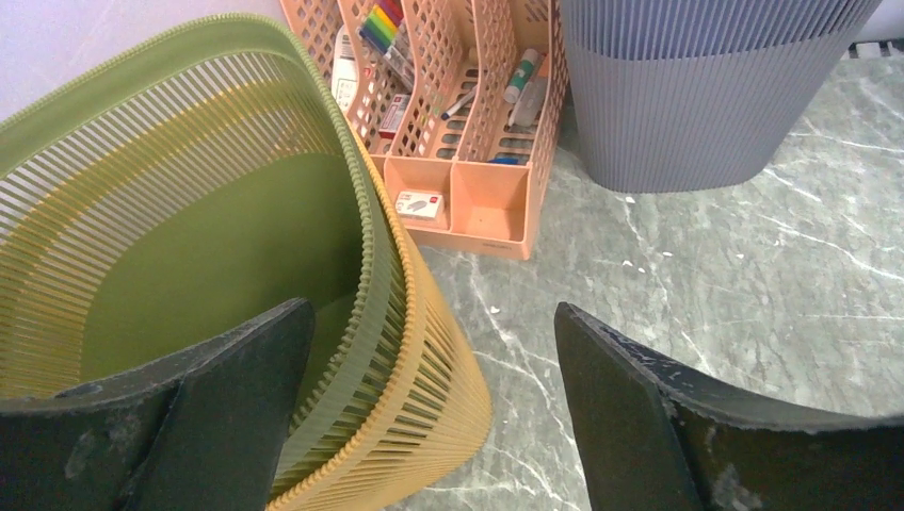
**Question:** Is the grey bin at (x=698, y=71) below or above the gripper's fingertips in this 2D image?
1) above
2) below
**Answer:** 1

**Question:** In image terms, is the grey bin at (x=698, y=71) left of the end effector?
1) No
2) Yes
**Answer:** 1

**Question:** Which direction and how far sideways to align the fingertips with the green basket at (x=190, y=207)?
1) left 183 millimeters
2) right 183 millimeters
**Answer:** 1

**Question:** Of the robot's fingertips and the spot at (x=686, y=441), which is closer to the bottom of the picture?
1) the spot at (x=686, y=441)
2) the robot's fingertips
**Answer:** 1

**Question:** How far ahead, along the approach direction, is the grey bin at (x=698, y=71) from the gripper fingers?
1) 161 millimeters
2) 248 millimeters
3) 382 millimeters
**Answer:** 2

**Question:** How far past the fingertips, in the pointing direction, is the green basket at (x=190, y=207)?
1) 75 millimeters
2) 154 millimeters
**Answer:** 2

